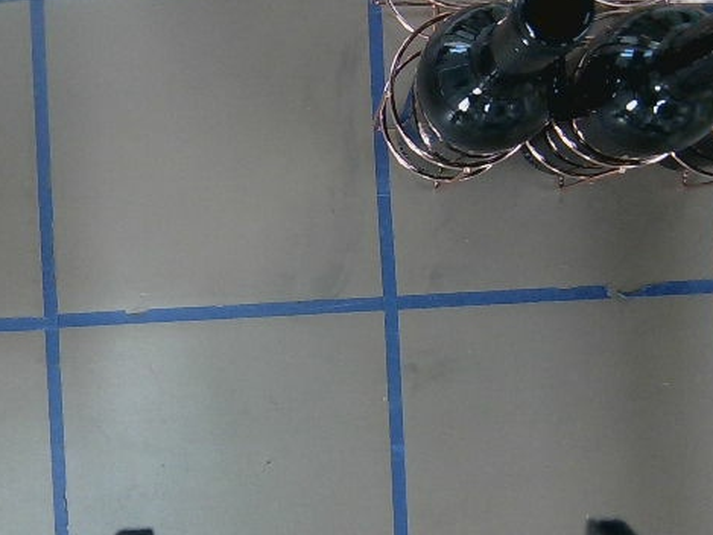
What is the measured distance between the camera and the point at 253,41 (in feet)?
1.635

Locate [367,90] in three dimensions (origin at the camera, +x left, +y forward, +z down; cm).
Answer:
(-0.7, 50.1, -12.6)

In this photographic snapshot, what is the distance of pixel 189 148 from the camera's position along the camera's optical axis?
49.7 cm

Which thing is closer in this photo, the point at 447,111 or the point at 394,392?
the point at 447,111

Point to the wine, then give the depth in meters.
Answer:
(481, 94), 0.324 meters

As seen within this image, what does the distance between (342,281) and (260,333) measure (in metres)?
0.069

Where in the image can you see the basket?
(418, 160)

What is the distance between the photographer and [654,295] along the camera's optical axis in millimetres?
507

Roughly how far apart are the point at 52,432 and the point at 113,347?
7.6 cm

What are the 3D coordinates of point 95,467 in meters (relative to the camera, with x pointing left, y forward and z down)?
(0.188, 0.496, 0.144)

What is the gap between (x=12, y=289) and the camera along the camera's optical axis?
0.494 m

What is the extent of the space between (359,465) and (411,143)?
0.230 metres

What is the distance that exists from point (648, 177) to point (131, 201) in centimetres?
36.7

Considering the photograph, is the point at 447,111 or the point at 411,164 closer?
the point at 447,111

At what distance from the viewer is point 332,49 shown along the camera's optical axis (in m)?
0.500

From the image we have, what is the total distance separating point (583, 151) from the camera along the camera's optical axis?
0.392m

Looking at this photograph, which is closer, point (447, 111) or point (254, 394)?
point (447, 111)

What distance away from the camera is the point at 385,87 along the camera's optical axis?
473 mm

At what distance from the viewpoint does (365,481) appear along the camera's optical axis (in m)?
0.502
